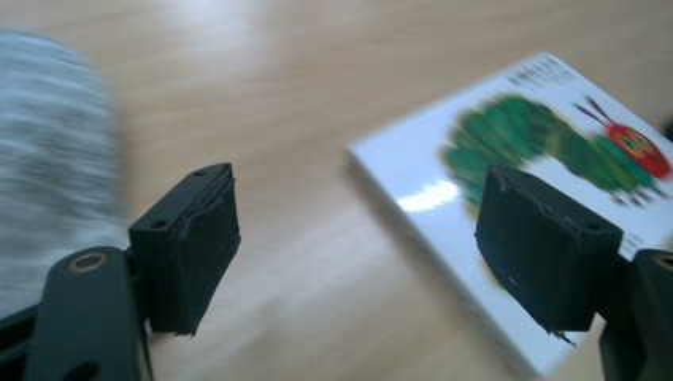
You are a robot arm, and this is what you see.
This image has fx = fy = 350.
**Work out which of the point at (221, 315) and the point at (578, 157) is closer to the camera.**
The point at (221, 315).

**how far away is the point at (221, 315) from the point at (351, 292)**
5.8 cm.

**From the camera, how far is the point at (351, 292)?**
15.7 cm.

